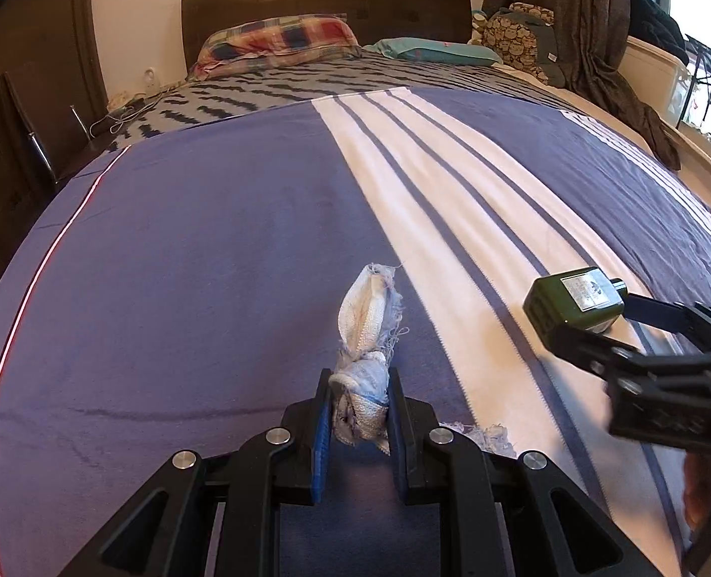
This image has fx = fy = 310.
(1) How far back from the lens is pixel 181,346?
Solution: around 160 mm
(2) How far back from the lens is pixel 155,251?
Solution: around 218 mm
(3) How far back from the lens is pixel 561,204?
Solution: around 250 mm
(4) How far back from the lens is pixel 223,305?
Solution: around 180 mm
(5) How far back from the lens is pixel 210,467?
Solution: around 63 mm
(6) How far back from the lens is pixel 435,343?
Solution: around 160 mm
